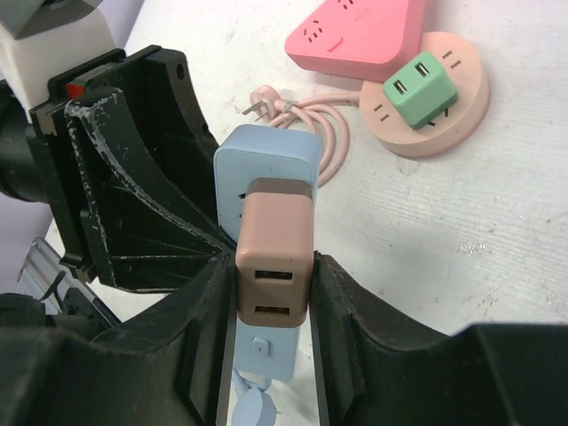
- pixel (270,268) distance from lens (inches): 4.9
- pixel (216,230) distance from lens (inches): 7.0
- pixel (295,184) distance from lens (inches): 6.0
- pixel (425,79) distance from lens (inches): 10.4
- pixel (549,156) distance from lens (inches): 10.9
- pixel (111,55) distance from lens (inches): 6.8
